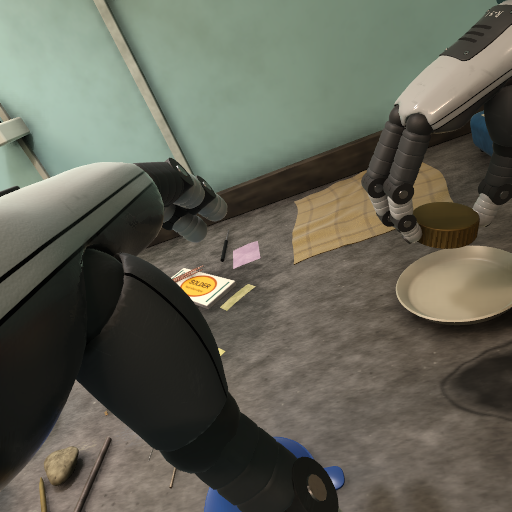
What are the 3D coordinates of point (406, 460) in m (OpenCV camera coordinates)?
(0.091, 0.124, 0.245)

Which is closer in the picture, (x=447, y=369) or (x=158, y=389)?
(x=158, y=389)

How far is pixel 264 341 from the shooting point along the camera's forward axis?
0.39 m

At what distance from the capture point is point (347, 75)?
620mm

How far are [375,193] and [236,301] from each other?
232 millimetres

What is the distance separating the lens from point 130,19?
60.6cm

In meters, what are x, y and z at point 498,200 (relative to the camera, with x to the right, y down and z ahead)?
(0.176, -0.040, 0.294)

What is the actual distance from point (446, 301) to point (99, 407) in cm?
34.4

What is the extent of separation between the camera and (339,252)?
0.48m

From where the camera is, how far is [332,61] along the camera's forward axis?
2.007 ft

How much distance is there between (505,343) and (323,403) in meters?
0.14

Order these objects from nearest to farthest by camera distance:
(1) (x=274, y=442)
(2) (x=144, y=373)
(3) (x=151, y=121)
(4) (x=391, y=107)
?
1. (2) (x=144, y=373)
2. (1) (x=274, y=442)
3. (4) (x=391, y=107)
4. (3) (x=151, y=121)

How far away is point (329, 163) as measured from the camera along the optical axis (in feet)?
2.14

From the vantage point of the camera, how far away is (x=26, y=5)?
1.994ft

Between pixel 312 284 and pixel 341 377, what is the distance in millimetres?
140

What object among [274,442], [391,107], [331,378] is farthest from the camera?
[391,107]

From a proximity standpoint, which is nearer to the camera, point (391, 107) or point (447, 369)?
point (447, 369)

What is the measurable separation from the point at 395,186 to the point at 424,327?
125mm

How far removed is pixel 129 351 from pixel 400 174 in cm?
23.4

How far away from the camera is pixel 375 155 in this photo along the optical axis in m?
0.29

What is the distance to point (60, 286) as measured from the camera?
6.9 centimetres

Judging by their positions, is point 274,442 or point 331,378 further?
point 331,378

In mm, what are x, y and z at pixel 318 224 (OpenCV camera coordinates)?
(86, -43, 557)
